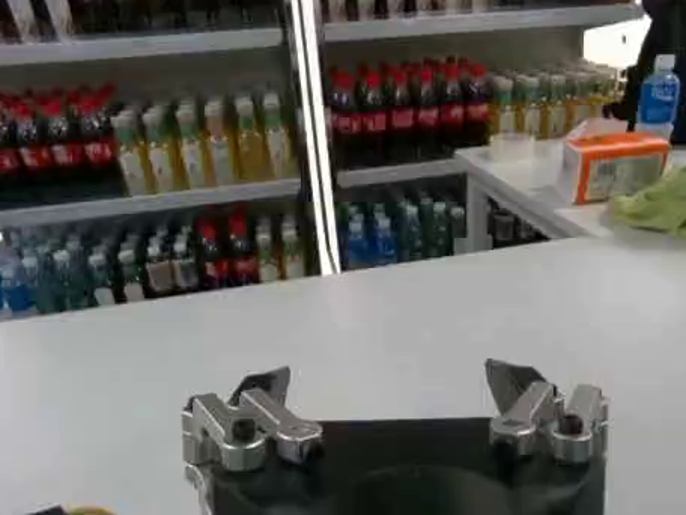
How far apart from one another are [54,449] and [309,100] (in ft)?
2.934

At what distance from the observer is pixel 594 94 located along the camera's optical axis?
133.3cm

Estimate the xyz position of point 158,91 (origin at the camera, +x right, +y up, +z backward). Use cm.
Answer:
(-53.3, 48.2, -149.8)

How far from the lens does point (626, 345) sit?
1.395 feet

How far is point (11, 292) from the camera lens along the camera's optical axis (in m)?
1.304

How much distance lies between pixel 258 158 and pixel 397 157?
1.200 feet

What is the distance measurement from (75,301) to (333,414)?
118.4 cm

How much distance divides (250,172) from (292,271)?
28.7 centimetres

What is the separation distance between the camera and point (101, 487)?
341mm

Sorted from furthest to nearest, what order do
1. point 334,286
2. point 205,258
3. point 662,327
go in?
1. point 205,258
2. point 334,286
3. point 662,327

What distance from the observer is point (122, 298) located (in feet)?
4.512

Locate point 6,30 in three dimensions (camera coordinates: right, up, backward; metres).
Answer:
(-0.744, 0.501, -1.166)

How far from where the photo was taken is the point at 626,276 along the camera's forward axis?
543mm

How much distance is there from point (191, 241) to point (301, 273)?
30.9 centimetres

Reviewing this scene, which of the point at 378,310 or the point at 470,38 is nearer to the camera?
the point at 378,310

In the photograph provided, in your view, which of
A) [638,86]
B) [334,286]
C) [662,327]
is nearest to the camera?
[662,327]

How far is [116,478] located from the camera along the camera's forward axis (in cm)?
34.7

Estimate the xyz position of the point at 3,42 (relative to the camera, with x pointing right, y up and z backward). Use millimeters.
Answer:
(-752, 475, -1168)

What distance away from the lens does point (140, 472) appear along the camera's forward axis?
349 millimetres

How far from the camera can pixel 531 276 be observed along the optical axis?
1.846 ft

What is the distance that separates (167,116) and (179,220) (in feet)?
1.131

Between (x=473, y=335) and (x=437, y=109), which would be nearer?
(x=473, y=335)

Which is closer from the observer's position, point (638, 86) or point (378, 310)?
point (378, 310)
